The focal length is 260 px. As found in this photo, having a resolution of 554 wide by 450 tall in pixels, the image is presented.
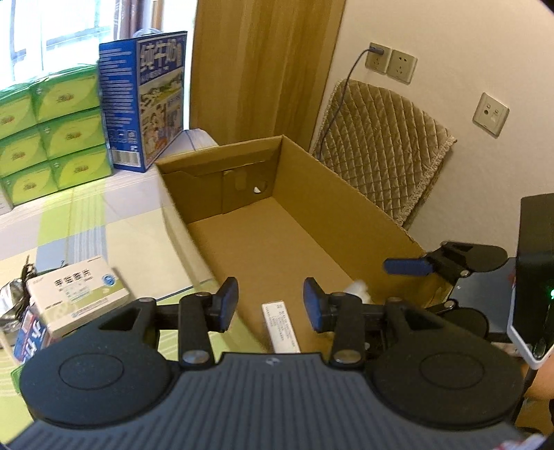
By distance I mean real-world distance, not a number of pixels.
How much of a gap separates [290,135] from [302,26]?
1.335 ft

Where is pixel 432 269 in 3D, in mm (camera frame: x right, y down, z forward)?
(154, 47, 210)

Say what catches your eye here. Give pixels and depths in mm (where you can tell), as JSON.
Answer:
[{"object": "narrow white printed box", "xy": [280, 327], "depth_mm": 267}, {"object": "charger", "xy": [360, 289]}, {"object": "open cardboard box", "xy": [346, 193], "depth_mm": 340}]

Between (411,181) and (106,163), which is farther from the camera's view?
(411,181)

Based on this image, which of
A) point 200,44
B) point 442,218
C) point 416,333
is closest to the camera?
point 416,333

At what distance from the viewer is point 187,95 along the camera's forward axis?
0.596 metres

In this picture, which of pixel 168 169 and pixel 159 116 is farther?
pixel 159 116

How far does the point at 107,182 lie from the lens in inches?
18.00

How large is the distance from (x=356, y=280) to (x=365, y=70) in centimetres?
68.1

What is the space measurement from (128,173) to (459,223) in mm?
863

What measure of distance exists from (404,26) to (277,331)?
82.1 centimetres

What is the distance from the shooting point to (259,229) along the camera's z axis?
0.432 meters

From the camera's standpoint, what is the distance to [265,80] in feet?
2.282

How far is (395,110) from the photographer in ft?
2.031

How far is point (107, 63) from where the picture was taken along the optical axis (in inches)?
13.01

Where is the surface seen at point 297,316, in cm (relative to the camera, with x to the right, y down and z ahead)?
(3.5, 12.8, 32.7)

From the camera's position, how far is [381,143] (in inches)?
26.78

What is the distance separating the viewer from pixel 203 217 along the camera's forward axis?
0.423m
